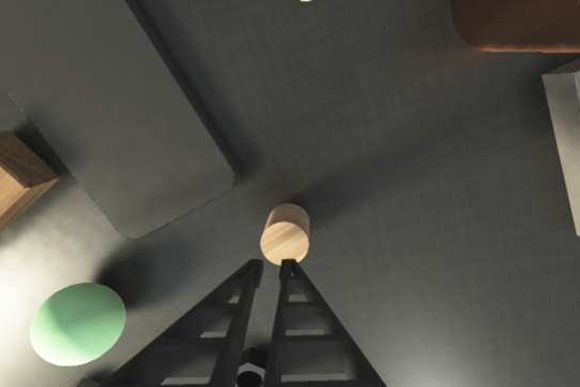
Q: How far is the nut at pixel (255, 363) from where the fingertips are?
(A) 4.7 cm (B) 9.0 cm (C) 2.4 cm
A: B
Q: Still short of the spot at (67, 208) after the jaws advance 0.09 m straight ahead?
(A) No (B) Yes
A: A
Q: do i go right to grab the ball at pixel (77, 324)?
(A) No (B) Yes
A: A
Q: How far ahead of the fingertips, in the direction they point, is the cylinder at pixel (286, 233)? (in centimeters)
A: 1.1 cm
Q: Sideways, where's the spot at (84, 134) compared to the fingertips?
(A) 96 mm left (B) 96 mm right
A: A
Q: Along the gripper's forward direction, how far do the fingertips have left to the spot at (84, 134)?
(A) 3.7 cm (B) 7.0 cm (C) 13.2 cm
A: A
